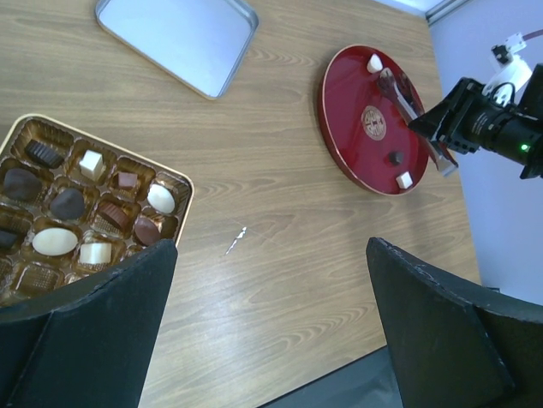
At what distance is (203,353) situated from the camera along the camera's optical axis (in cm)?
42.3

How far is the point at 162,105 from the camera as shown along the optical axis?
446mm

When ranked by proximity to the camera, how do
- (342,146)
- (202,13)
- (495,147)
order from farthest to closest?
(342,146) > (202,13) > (495,147)

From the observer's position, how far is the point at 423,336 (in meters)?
0.094

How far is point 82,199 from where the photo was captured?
0.355 meters

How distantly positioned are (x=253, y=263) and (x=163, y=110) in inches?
9.61

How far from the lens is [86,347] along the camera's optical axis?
0.258ft

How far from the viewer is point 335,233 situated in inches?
22.49

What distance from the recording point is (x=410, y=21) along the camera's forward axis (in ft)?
2.666

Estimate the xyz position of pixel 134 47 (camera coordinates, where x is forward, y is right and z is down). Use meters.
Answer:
(0.432, -0.178, -0.203)

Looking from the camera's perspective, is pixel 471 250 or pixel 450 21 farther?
pixel 450 21

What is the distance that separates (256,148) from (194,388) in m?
0.337

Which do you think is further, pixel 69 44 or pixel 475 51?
pixel 475 51

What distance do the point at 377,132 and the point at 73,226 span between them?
1.809ft

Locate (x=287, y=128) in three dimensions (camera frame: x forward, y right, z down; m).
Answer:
(0.552, 0.026, -0.125)

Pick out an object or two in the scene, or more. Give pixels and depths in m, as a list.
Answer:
- white cube (404,179): 0.664 m
- white sweet (374,63): 0.670 m
- plate (356,91): 0.651 m

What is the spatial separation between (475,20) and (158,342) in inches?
38.45

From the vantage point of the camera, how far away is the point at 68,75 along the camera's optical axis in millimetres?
391
